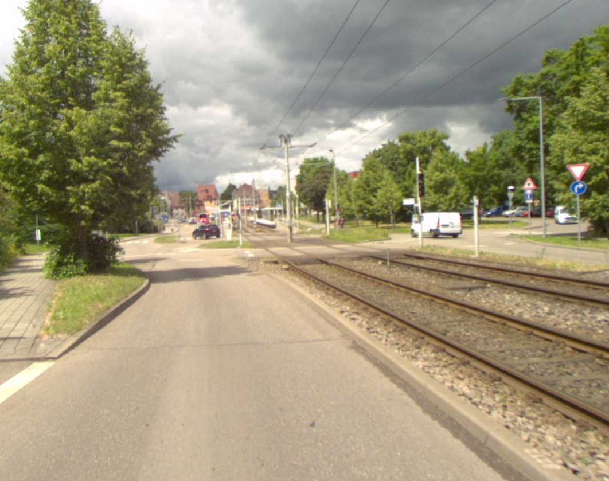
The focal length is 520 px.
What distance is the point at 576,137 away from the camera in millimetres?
28022

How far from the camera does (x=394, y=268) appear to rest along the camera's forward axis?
18.5 meters

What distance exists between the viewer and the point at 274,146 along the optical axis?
38.9m

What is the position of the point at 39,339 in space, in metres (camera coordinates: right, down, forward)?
(-3.92, 1.46, 7.17)

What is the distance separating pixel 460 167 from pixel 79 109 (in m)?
55.8

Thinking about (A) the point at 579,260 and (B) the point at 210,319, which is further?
(A) the point at 579,260

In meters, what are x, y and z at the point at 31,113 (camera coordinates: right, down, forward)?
(-7.39, -3.42, 13.00)

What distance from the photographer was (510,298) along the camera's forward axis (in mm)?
11473

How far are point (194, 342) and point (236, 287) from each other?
21.8 feet

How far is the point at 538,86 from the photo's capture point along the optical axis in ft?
125

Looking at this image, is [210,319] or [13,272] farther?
[13,272]

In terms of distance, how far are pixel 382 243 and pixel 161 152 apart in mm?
16150

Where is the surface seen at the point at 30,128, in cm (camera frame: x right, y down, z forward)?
(-740, -300, 1295)

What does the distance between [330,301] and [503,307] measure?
325 cm

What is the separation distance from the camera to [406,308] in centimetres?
1076

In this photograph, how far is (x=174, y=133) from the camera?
15.5 metres

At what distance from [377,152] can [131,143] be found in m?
67.4

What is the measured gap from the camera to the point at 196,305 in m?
10.8

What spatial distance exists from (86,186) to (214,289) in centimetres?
490

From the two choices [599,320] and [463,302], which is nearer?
[599,320]

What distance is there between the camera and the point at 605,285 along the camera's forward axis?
12858 millimetres

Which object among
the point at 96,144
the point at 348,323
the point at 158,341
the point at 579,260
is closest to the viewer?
the point at 158,341

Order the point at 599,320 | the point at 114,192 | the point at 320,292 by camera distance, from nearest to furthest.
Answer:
the point at 599,320 → the point at 320,292 → the point at 114,192
